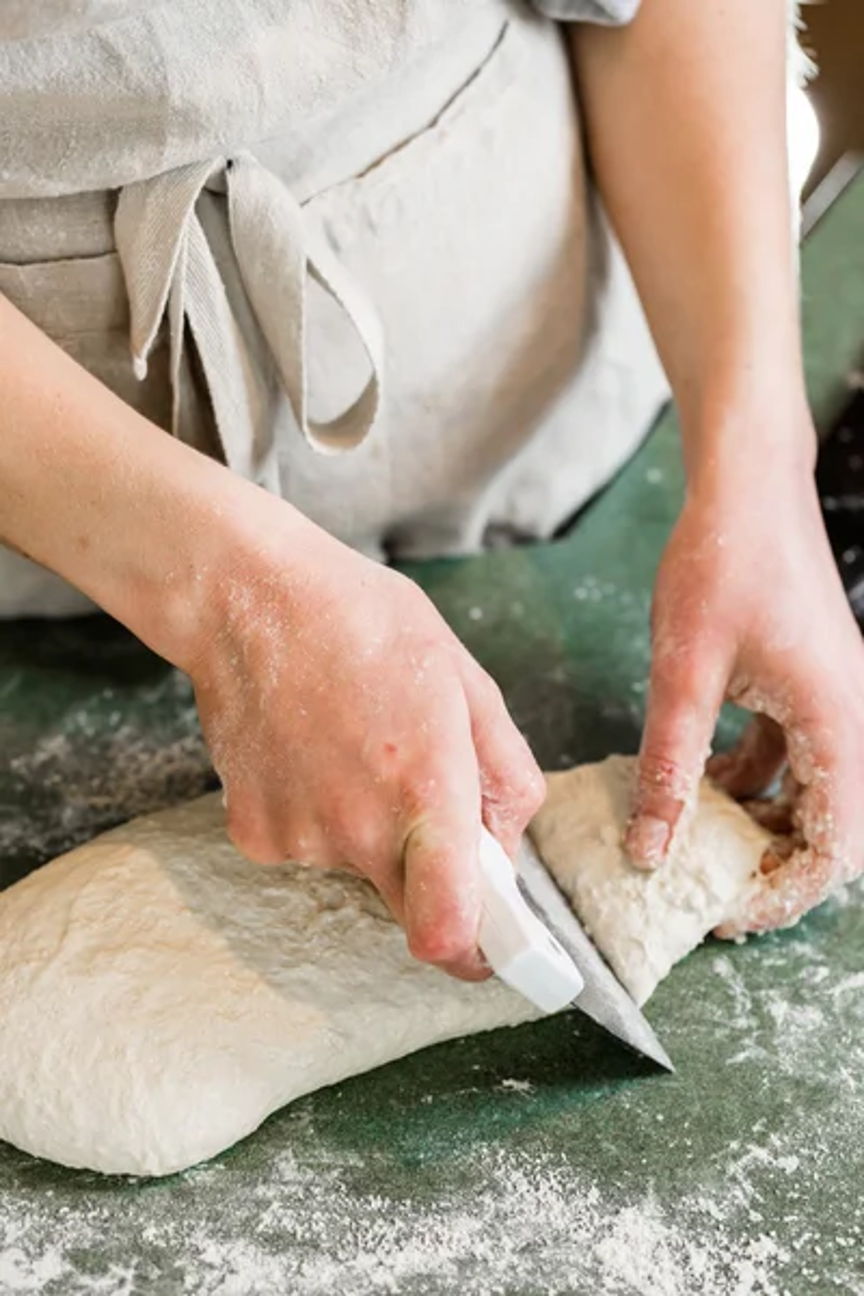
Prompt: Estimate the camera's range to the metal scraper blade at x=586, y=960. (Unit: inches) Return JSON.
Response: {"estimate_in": 36.5}

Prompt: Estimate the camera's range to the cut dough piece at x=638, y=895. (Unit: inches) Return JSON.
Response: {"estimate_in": 37.8}

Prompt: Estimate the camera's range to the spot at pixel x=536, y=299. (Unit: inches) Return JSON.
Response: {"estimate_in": 42.1}

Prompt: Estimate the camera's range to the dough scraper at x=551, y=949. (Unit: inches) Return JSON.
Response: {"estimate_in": 33.1}

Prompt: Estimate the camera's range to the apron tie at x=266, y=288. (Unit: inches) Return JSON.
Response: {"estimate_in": 37.6}

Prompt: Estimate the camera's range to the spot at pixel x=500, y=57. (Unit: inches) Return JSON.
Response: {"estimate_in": 39.8}

